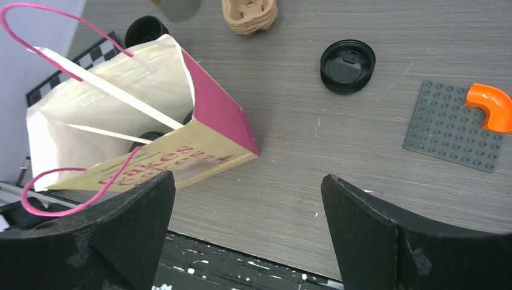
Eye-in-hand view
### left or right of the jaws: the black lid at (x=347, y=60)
right

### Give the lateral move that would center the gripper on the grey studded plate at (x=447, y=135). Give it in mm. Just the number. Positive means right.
323

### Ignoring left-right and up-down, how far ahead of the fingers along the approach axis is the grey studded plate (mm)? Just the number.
205

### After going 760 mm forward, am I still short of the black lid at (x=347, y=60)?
No.

